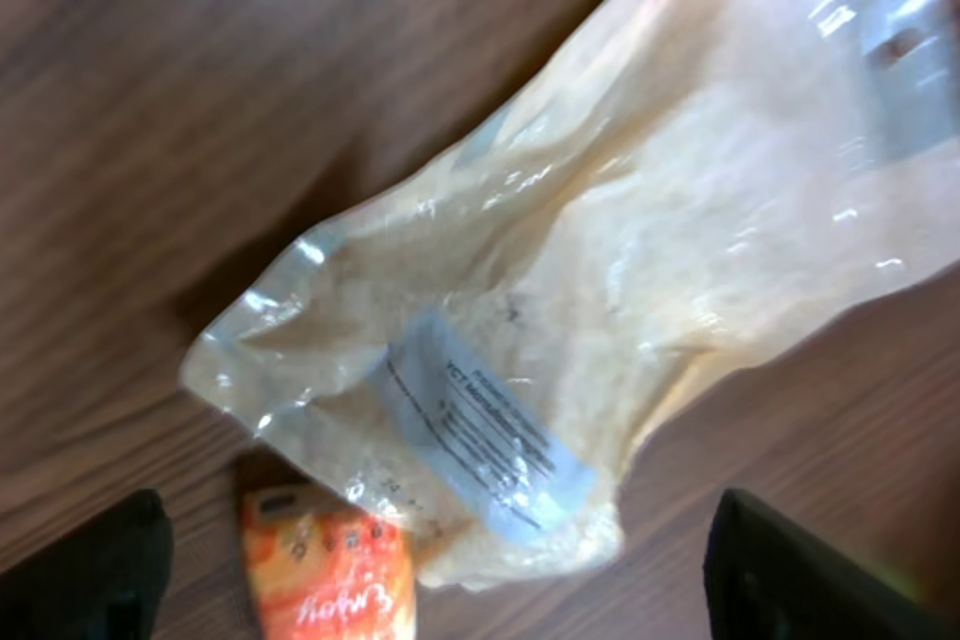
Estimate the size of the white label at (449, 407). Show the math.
Actual size ≈ 7.0 cm
Edges: (388, 347), (562, 520)
Size in pixels = √((562 − 388)² + (520 − 347)²) = 245 px
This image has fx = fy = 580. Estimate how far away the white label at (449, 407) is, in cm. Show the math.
Distance = focal length × actual size ÷ size in pixels = 580 × 7.0 ÷ 245 = 16.6 cm
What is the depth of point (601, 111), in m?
0.171
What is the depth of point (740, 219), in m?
0.190
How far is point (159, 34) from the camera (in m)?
0.141
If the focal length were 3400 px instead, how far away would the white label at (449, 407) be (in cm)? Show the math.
Distance = focal length × actual size ÷ size in pixels = 3400 × 7.0 ÷ 245 = 97.1 cm
